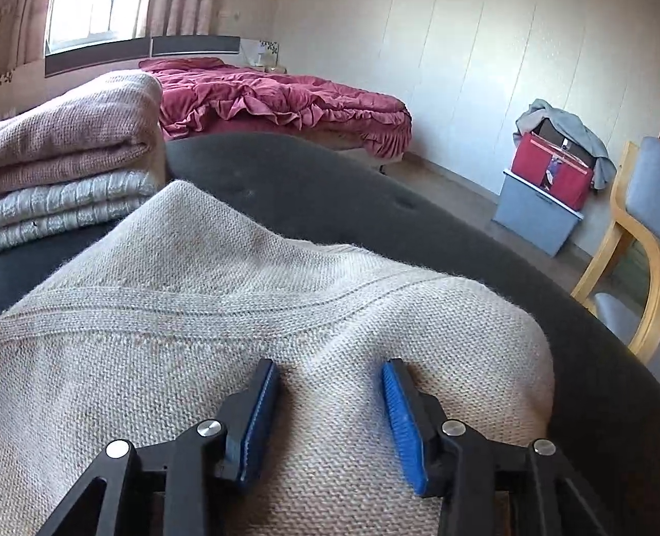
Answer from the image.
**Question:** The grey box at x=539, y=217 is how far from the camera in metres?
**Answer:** around 1.63 meters

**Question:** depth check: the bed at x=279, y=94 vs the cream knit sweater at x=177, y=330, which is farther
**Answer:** the bed

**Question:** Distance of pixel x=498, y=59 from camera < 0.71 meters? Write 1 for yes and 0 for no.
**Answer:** 0

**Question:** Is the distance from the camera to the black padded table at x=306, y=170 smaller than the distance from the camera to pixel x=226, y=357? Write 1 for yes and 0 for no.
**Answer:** 0

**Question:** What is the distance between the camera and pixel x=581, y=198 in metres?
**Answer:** around 1.40 meters

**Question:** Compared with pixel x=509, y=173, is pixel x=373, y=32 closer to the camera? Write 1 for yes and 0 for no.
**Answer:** 0

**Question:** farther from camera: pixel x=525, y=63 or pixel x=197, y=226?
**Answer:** pixel x=525, y=63

